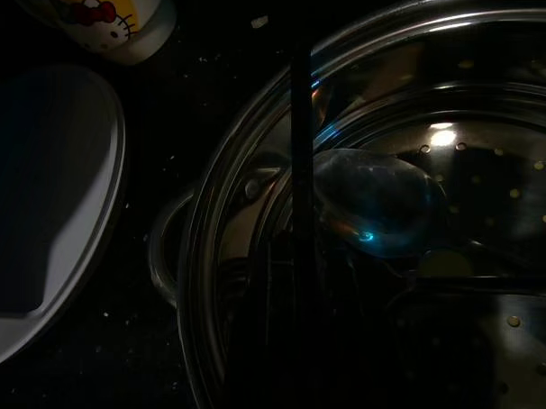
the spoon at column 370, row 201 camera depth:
0.16 meters
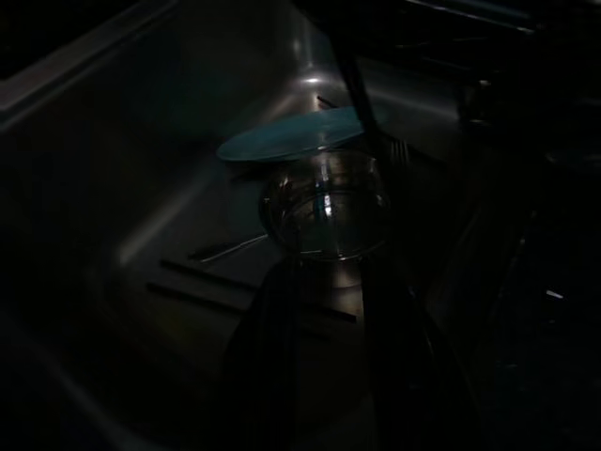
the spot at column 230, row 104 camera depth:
0.47 meters
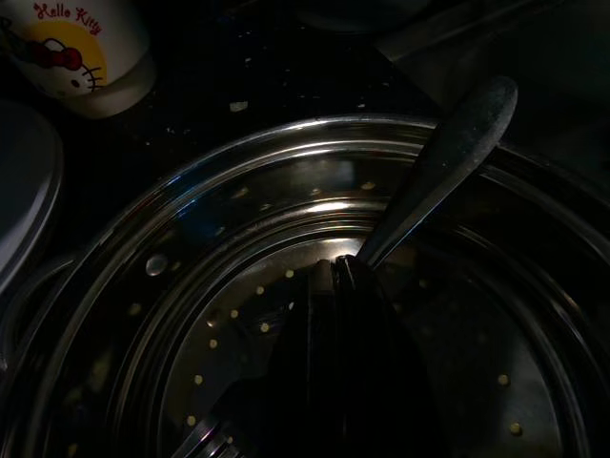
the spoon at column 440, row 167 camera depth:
0.11 meters
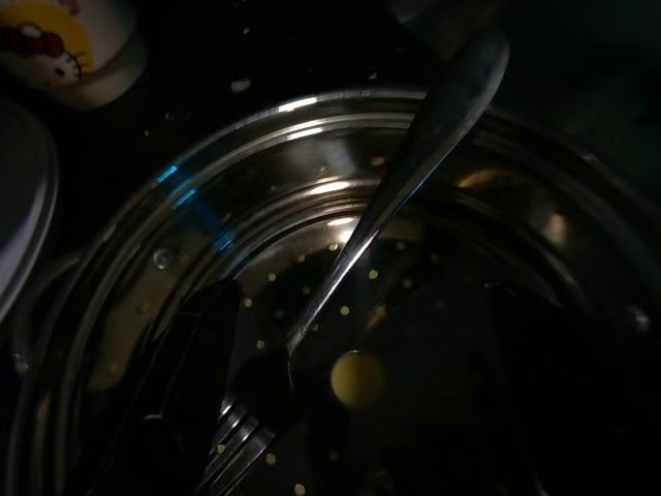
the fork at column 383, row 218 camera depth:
0.13 meters
